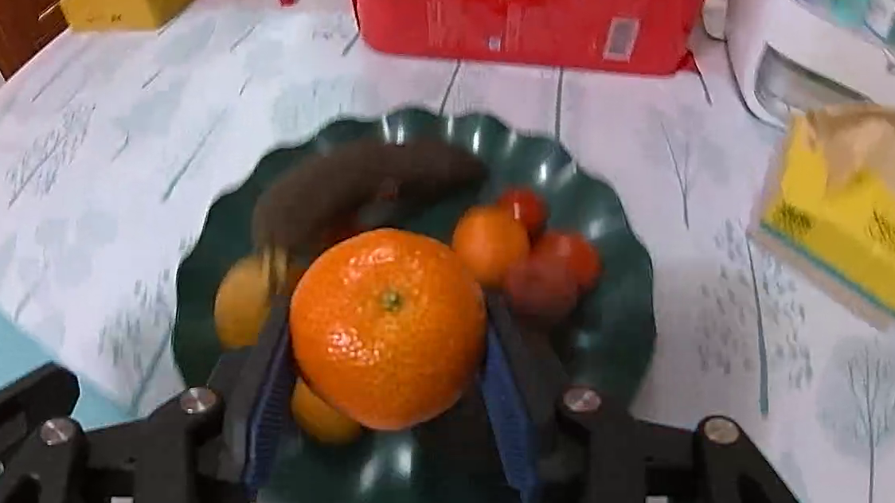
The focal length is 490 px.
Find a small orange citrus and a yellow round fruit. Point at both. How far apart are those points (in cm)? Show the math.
Small orange citrus: at (387, 320), depth: about 10.3 cm
Yellow round fruit: at (316, 417), depth: about 18.4 cm
Offset in the image plane: about 7.4 cm
Depth offset = 18.4 - 10.3 = 8.1 cm
Straight-line distance = sqrt(offset in the image plane^2 + depth offset^2) = sqrt(7.4^2 + 8.1^2) = 11.0 cm
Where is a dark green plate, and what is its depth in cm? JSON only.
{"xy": [431, 474], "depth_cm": 17.8}
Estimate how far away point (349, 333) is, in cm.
10.2
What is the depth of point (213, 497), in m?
0.063
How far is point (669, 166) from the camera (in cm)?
29.3
